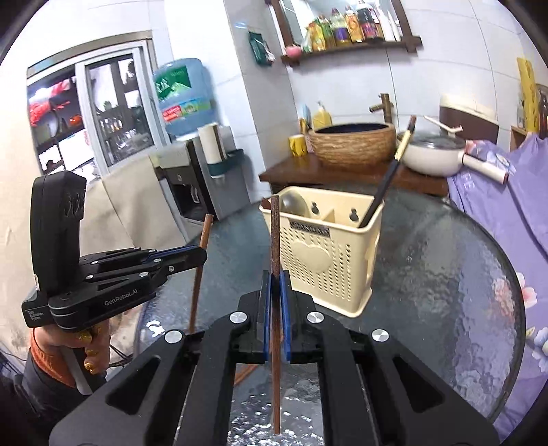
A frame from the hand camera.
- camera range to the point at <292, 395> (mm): 188
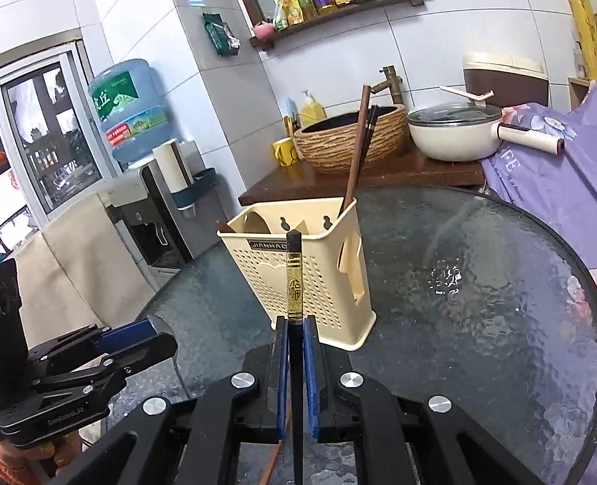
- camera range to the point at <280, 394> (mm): 73
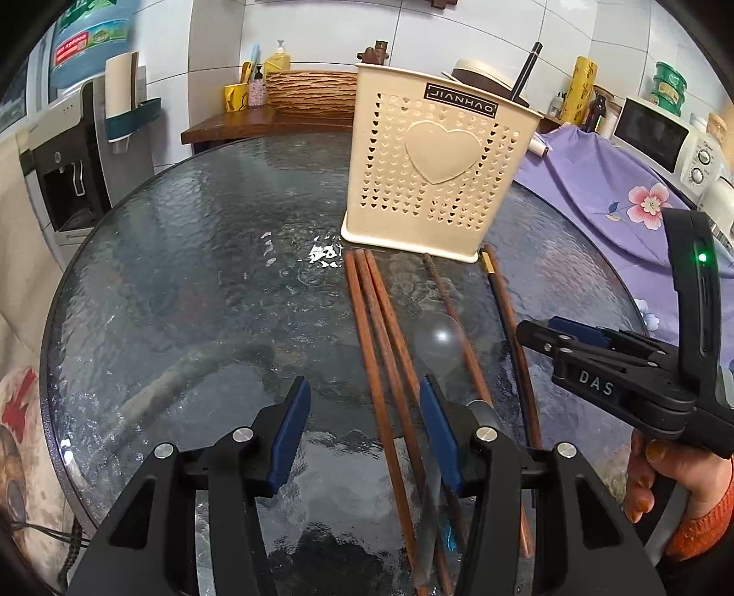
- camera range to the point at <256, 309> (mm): 188
